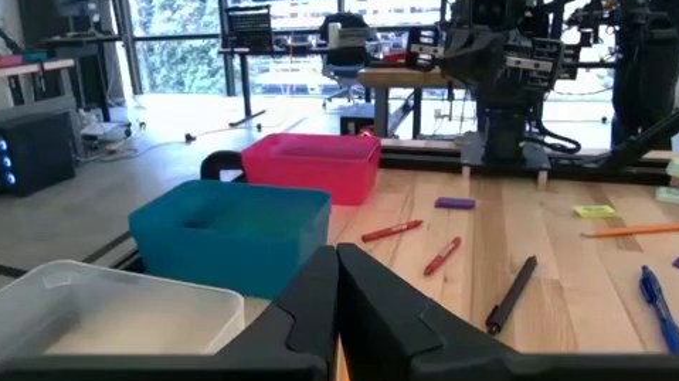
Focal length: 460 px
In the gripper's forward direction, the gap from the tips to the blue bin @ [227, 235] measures 27.2 cm.
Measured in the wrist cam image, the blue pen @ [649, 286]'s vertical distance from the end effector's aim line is 16.7 cm down.
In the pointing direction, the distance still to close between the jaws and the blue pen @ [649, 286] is 25.2 cm.
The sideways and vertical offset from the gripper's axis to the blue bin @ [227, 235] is 6.8 cm left and 12.7 cm down.
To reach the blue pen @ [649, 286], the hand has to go right.
